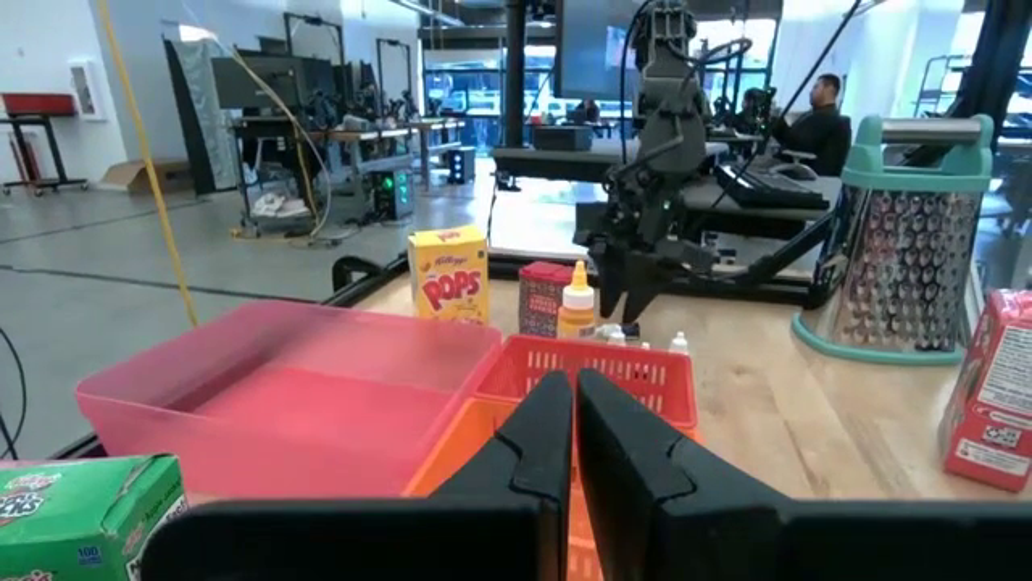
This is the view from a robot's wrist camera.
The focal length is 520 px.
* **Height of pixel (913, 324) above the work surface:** 4.2cm.
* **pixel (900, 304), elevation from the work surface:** 6.2cm.
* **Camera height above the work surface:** 23.7cm.
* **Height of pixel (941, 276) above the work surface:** 9.2cm.
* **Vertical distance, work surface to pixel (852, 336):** 2.3cm.
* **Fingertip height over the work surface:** 18.3cm.
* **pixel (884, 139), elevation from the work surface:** 22.0cm.
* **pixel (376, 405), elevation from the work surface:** 0.0cm.
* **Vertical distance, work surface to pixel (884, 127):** 23.1cm.
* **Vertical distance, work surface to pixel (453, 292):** 6.7cm.
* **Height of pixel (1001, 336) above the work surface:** 10.6cm.
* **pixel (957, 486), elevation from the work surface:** 0.0cm.
